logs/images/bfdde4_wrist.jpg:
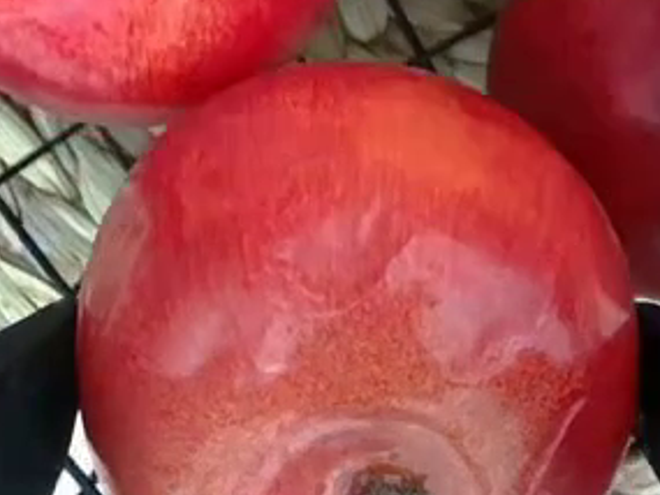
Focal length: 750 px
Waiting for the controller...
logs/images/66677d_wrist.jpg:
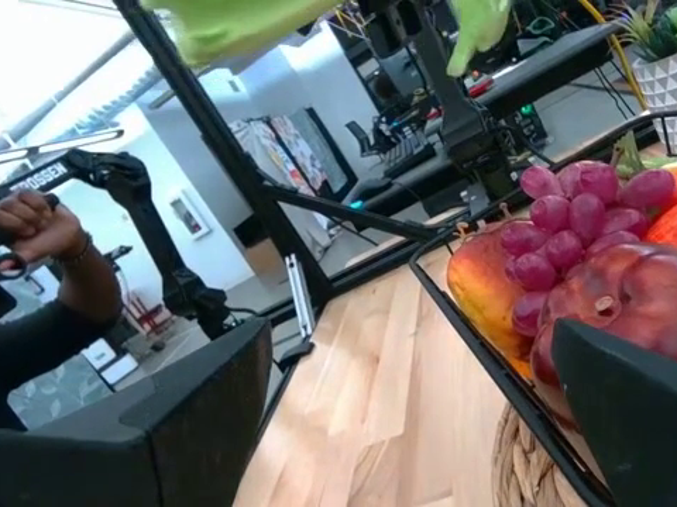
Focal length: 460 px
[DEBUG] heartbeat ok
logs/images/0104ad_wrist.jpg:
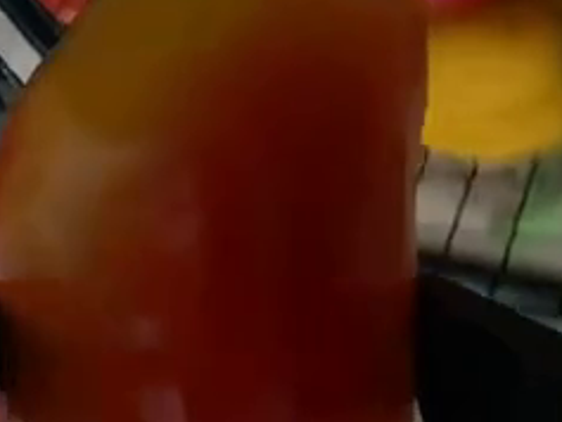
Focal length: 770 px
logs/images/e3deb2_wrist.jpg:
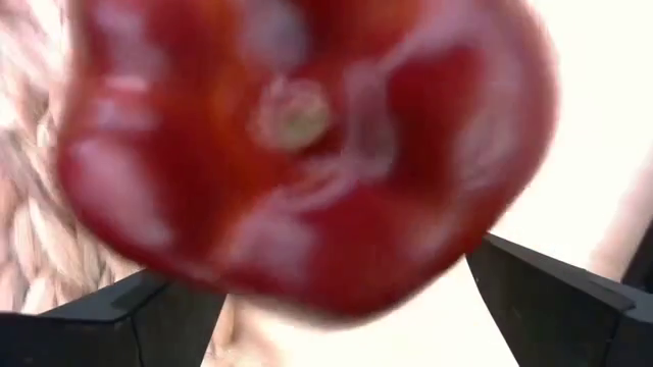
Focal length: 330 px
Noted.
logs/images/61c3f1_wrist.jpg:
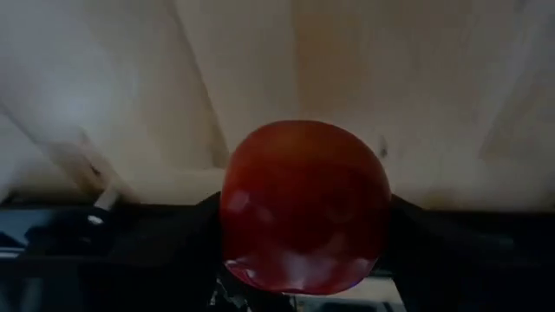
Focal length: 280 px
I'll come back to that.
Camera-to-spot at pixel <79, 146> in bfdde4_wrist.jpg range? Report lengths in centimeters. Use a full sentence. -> Measured from the camera, the spot at pixel <79, 146> in bfdde4_wrist.jpg is 18.7 cm away.
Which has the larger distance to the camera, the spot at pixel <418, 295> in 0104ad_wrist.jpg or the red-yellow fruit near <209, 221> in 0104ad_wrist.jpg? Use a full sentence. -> As for the spot at pixel <418, 295> in 0104ad_wrist.jpg and the red-yellow fruit near <209, 221> in 0104ad_wrist.jpg, the farther away is the spot at pixel <418, 295> in 0104ad_wrist.jpg.
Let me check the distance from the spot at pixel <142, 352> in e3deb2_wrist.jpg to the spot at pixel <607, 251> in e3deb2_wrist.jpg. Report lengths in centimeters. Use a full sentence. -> The spot at pixel <142, 352> in e3deb2_wrist.jpg and the spot at pixel <607, 251> in e3deb2_wrist.jpg sit about 15.8 cm from each other.
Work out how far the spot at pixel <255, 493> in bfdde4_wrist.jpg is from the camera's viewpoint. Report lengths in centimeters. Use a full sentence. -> The camera is separated from the spot at pixel <255, 493> in bfdde4_wrist.jpg by 8.2 cm.
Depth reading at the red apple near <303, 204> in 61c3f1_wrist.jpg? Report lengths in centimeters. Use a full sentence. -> The distance from the camera to the red apple near <303, 204> in 61c3f1_wrist.jpg is 7.6 cm.
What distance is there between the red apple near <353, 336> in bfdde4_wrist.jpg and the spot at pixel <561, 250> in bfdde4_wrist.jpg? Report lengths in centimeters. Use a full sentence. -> Taking depth into account, the red apple near <353, 336> in bfdde4_wrist.jpg and the spot at pixel <561, 250> in bfdde4_wrist.jpg are 2.6 cm apart.
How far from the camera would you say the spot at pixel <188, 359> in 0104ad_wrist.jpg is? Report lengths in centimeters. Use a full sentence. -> The distance between the lens and the spot at pixel <188, 359> in 0104ad_wrist.jpg is 8.7 cm.
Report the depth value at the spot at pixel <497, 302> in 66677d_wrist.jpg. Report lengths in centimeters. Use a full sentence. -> By my estimate, the spot at pixel <497, 302> in 66677d_wrist.jpg is 24.7 cm from the camera.
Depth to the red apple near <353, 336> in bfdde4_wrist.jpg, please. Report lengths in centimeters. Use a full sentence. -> The range from the camera to the red apple near <353, 336> in bfdde4_wrist.jpg is 7.8 cm.
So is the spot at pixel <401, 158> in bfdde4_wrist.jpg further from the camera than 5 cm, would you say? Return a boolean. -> true
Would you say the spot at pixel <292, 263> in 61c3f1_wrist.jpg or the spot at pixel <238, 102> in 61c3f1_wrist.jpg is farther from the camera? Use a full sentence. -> Of the spot at pixel <292, 263> in 61c3f1_wrist.jpg and the spot at pixel <238, 102> in 61c3f1_wrist.jpg, the one with the larger depth is the spot at pixel <238, 102> in 61c3f1_wrist.jpg.
